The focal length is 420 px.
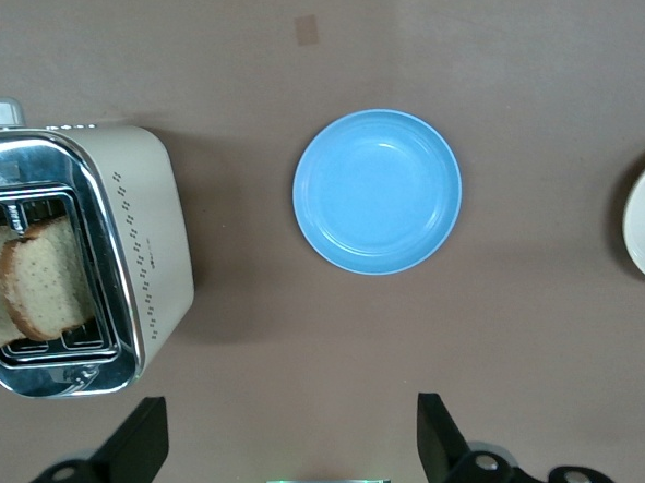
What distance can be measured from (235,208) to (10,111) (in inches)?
9.49

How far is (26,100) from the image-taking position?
0.494 meters

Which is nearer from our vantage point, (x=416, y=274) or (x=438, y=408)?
(x=438, y=408)

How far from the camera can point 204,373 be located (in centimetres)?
60.0

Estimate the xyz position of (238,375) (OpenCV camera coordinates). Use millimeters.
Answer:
(-120, 191, 600)

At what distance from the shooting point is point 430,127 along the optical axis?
472 millimetres

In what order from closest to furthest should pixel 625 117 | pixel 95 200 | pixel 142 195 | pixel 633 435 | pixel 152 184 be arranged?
pixel 95 200, pixel 142 195, pixel 152 184, pixel 625 117, pixel 633 435

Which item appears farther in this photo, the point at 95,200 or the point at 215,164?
the point at 215,164

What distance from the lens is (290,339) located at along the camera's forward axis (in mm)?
582

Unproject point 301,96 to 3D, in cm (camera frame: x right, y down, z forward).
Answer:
(-2.4, -16.8, 49.0)

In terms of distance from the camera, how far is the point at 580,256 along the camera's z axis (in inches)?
21.37

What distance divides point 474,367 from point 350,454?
23.0cm

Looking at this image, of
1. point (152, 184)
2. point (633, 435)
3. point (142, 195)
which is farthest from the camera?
point (633, 435)

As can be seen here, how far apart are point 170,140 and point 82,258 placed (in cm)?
19.8

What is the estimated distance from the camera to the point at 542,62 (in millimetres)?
477

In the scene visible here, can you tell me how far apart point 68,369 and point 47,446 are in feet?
1.199

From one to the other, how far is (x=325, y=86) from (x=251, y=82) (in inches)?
3.36

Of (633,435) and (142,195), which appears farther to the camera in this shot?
(633,435)

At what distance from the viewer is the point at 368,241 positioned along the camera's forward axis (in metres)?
0.529

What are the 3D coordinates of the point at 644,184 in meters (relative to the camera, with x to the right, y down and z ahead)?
(0.385, -0.068, 0.502)

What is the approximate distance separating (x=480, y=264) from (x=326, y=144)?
252 millimetres

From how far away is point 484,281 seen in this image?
554mm

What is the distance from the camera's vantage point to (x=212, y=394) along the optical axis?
61.0 cm
